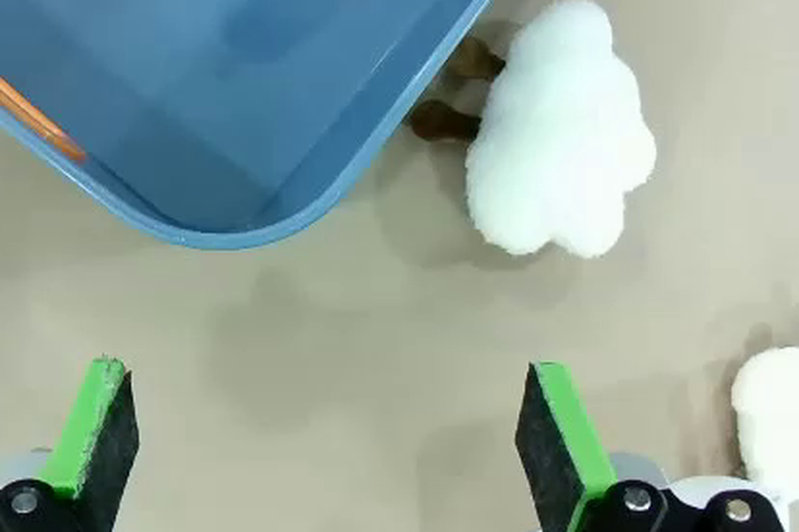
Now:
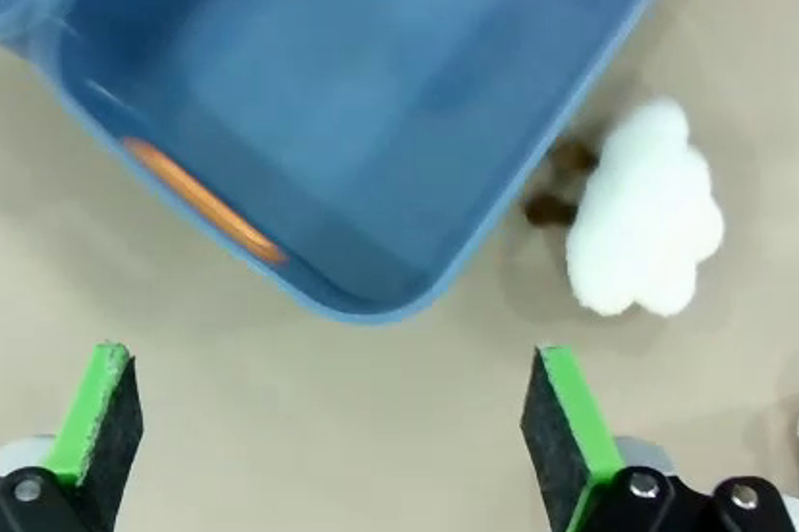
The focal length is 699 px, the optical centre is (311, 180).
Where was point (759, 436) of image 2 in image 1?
[683, 404]
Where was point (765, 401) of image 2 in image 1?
[690, 364]
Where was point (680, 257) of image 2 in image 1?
[607, 185]
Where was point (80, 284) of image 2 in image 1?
out of view
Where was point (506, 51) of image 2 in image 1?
out of view
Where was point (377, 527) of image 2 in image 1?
out of view
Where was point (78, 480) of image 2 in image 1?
on the gripper
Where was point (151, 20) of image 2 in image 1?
out of view
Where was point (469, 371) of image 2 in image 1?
[339, 327]
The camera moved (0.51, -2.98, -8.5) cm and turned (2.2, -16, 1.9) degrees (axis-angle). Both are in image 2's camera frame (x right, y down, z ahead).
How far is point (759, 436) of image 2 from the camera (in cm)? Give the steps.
Same point in image 1: (683, 404)
Lens distortion: too large to triangulate
Estimated depth ≈ 30.2 cm
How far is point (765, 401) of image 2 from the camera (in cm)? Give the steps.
Same point in image 1: (690, 364)
Lens distortion: too large to triangulate
Estimated depth ≈ 30.5 cm
